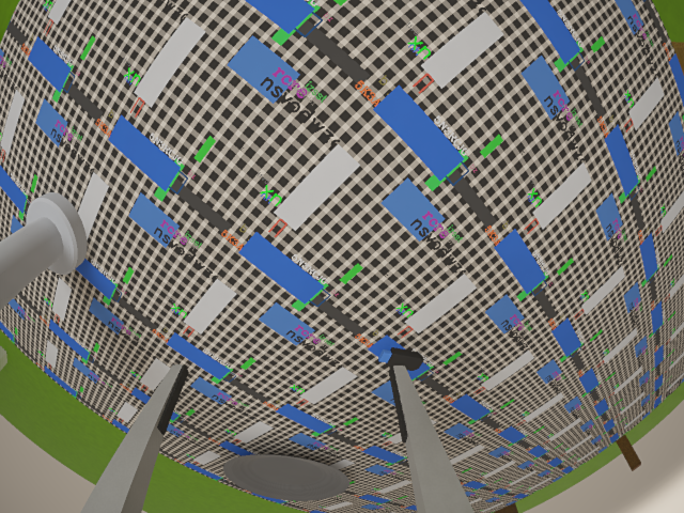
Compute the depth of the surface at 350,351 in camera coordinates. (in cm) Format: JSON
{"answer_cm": 31.7}
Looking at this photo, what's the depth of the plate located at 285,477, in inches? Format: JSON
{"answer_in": 18.2}
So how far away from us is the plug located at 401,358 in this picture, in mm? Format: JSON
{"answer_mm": 309}
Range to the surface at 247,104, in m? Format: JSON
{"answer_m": 0.208}
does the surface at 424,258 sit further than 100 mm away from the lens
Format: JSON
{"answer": true}
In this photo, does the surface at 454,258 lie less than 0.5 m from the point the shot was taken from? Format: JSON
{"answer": true}
